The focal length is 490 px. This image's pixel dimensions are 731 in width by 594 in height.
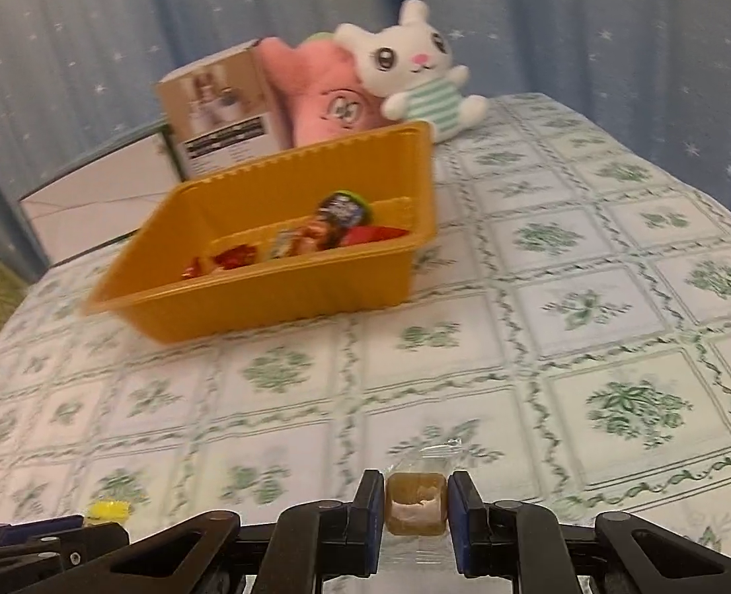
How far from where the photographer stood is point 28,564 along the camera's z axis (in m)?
0.105

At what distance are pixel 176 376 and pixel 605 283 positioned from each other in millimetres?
303

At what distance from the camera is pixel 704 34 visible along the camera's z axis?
0.570 meters

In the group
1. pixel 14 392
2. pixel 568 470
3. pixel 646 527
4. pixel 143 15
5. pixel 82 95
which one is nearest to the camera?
pixel 646 527

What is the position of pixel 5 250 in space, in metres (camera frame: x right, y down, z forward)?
(-1.120, -0.186, 1.234)

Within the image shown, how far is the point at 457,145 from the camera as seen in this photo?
21.84 inches

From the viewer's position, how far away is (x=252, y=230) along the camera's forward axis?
19.28 inches

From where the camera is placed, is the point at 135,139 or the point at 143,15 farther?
the point at 143,15

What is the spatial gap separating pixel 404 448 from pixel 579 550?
16.3 centimetres

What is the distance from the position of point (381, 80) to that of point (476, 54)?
24.8 cm

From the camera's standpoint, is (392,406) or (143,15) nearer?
(392,406)

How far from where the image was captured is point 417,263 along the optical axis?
365 mm

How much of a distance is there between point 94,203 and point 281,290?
454 mm

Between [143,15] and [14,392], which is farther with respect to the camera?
[143,15]

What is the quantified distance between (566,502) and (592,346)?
0.101 m

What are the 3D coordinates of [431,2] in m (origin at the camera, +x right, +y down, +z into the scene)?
(0.086, -0.449, 0.648)

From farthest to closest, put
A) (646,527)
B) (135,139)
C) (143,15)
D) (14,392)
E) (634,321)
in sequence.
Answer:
1. (143,15)
2. (135,139)
3. (14,392)
4. (634,321)
5. (646,527)

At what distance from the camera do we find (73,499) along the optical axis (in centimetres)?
26.5

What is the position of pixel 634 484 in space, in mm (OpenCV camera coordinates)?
(115, 79, 179)

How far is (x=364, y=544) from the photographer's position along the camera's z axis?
8.3 centimetres

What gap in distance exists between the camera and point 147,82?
861 mm

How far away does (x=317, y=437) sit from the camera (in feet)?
0.840

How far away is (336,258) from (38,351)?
15.22 inches
